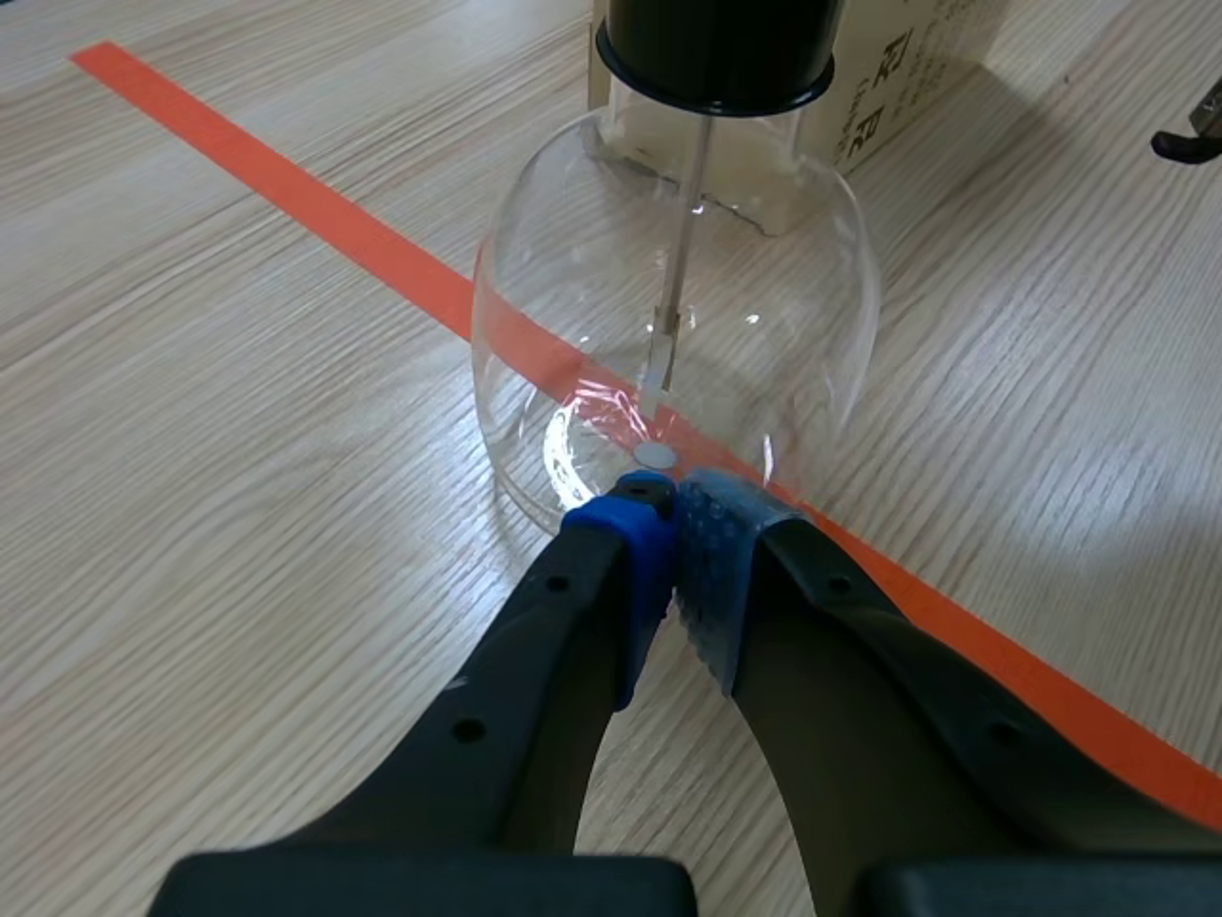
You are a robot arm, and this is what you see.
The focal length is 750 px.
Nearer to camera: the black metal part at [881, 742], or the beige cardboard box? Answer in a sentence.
Out of the black metal part at [881, 742] and the beige cardboard box, closest to the camera is the black metal part.
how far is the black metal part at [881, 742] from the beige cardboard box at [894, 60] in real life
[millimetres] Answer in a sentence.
Measured in 3D, the distance from the beige cardboard box at [894, 60] to the black metal part at [881, 742] is 264 mm.
